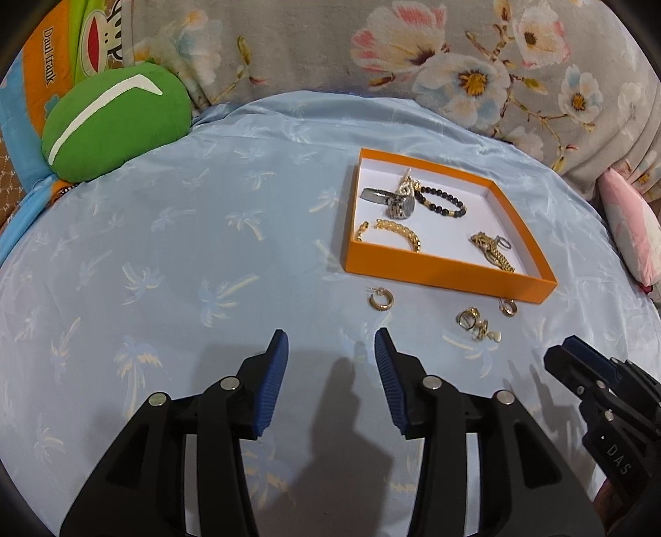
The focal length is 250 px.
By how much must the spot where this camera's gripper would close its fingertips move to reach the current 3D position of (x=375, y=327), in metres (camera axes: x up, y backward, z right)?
(-0.004, -0.034, 0.030)

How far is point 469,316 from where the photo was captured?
17.5cm

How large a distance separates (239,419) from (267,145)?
393 mm

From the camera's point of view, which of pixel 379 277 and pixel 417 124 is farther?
pixel 417 124

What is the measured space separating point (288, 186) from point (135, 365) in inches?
9.46

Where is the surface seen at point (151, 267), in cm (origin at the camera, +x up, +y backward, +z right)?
(0.1, -17.7, -15.1)

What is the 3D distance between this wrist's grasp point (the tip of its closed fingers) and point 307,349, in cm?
2.6

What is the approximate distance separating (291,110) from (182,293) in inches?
16.10

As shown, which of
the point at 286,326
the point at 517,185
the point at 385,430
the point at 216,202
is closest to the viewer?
the point at 385,430

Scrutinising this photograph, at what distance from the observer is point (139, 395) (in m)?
0.11

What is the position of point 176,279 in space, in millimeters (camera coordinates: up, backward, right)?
(-8, -172, -120)

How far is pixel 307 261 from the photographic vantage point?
0.658 ft

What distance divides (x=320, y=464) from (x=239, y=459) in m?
0.07

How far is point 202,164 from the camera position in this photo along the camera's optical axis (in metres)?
0.32

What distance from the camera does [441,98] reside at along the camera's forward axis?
16.33 inches

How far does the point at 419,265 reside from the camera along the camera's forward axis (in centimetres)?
18.0

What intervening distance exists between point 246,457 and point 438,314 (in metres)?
0.16

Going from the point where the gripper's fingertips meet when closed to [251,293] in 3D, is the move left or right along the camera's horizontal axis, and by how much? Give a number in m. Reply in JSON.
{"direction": "left", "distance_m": 0.055}

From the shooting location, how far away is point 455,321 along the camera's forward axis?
172 millimetres

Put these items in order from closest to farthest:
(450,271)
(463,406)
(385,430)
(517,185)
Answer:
(463,406)
(385,430)
(450,271)
(517,185)

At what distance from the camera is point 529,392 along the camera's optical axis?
12.8 cm

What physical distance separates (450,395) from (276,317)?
12.0cm

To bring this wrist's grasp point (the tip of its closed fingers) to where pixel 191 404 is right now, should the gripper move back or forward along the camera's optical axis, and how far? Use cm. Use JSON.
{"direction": "back", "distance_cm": 6.2}

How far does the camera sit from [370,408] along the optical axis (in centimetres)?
12.5

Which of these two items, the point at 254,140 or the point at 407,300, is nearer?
the point at 407,300

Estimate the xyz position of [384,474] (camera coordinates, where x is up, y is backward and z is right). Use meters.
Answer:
(-0.107, -0.098, 0.028)

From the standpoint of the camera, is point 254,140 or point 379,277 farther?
point 254,140
